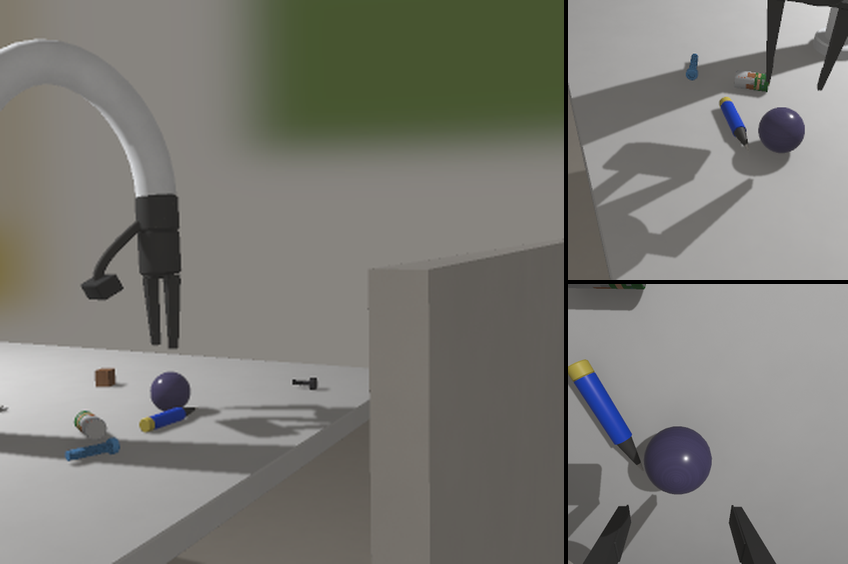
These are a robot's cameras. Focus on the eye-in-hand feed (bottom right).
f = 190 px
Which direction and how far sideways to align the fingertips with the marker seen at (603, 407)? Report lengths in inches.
left: 2.4 inches
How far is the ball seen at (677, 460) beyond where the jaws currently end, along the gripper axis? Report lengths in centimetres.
3.9 centimetres
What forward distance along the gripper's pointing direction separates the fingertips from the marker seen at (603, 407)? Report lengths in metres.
0.077 metres
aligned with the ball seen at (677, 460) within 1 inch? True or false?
true
